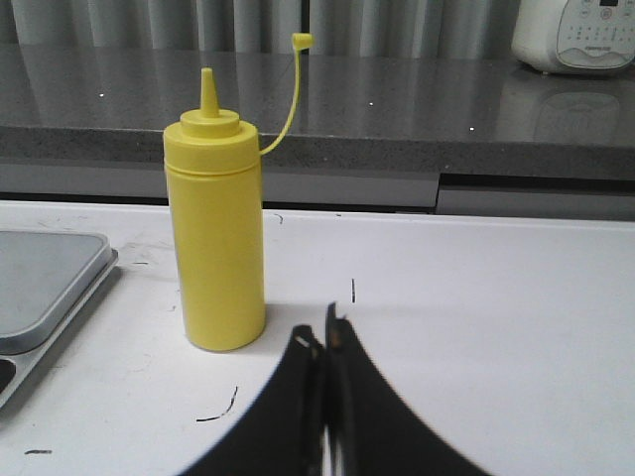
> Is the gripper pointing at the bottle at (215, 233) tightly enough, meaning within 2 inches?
no
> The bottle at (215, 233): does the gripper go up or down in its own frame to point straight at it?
In the gripper frame, the vertical direction toward the bottle at (215, 233) is down.
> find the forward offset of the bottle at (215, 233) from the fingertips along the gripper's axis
Along where the gripper points, the separation between its tips and the bottle at (215, 233) is 20.4 centimetres.
